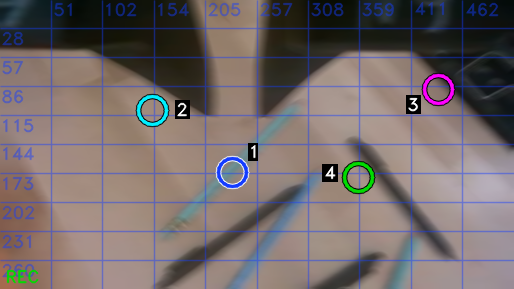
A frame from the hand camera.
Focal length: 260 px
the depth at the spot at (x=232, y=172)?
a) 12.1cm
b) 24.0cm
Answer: b) 24.0cm
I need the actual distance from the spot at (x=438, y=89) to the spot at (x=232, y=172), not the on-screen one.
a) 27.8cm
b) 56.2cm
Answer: a) 27.8cm
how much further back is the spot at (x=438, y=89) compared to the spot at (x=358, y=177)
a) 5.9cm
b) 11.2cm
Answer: a) 5.9cm
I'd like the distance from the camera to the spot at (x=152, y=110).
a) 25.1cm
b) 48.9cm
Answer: a) 25.1cm
